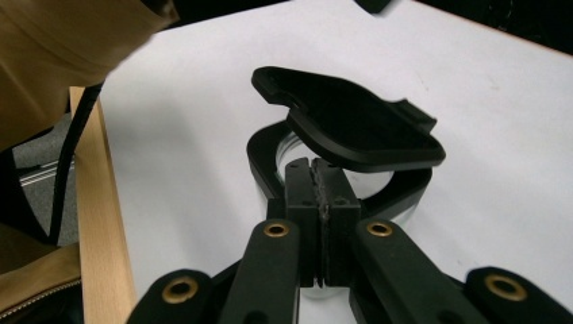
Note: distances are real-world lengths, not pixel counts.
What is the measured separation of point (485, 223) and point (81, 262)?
288 millimetres

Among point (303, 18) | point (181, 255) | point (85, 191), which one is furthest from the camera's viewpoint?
point (303, 18)

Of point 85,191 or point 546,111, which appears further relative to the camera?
point 546,111

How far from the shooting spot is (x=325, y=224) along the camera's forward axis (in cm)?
7.9

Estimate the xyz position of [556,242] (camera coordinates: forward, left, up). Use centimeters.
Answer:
(19.3, -17.9, -5.3)

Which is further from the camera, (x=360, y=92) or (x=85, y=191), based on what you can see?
(x=85, y=191)

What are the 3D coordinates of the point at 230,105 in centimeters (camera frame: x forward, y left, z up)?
(31.5, 5.9, 6.0)

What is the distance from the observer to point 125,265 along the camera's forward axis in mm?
203

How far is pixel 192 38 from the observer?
0.43 metres

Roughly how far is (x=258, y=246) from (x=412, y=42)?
0.41 m

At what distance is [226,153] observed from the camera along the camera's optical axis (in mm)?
265

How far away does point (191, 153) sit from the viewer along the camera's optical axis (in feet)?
0.88

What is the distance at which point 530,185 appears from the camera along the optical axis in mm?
225

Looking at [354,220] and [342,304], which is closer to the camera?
[354,220]

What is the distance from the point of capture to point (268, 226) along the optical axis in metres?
0.07

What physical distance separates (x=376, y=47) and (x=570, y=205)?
10.55 inches

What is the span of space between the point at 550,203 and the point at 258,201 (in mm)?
216

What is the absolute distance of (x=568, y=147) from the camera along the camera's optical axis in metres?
0.25

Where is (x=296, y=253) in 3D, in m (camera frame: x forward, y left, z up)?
(0.061, -0.002, -0.019)

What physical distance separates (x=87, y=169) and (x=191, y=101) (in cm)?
12.0

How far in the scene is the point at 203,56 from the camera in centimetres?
39.4

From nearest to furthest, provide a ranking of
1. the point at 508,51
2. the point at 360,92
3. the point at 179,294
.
the point at 179,294 < the point at 360,92 < the point at 508,51

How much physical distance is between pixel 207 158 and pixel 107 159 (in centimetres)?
9.7
